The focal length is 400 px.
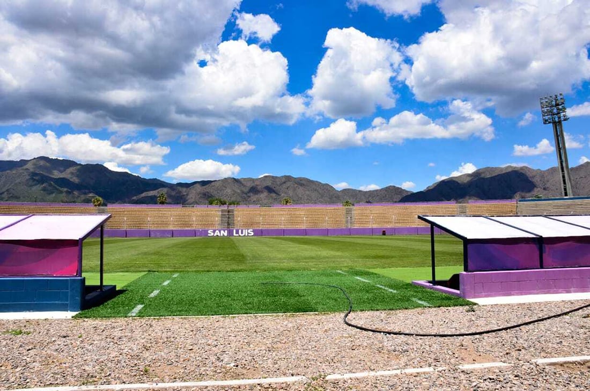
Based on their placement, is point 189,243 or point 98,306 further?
point 189,243

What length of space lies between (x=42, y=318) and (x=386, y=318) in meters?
7.49

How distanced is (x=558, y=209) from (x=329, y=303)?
65065mm

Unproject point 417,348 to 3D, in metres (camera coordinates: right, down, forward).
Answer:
(2.03, 2.54, 6.67)

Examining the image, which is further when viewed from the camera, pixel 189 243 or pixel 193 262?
pixel 189 243

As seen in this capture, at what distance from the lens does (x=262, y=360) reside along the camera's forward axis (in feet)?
20.2

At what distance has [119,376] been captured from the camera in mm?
5555

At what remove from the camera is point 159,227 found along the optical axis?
66812 millimetres

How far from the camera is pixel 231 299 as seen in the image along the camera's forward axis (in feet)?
36.1

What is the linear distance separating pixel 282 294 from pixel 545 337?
6555 millimetres

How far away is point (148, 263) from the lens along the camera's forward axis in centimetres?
2008

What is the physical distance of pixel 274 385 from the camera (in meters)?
5.21

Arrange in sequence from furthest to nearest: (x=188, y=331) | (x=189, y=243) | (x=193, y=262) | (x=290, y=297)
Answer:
(x=189, y=243), (x=193, y=262), (x=290, y=297), (x=188, y=331)

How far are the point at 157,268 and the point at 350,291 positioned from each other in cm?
971

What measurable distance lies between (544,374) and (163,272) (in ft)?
47.2

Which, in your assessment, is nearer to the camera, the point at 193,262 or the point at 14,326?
the point at 14,326

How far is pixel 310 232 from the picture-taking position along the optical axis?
57.6 metres

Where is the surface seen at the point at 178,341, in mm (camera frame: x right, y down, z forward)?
(-2047, 2582, 7086)

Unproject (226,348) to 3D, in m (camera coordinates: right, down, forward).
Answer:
(-1.14, 2.56, 6.72)

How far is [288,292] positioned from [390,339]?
5044mm

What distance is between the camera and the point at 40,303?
30.6 ft

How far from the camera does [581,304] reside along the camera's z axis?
9.71 m

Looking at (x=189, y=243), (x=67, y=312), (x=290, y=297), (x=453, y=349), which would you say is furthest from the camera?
(x=189, y=243)
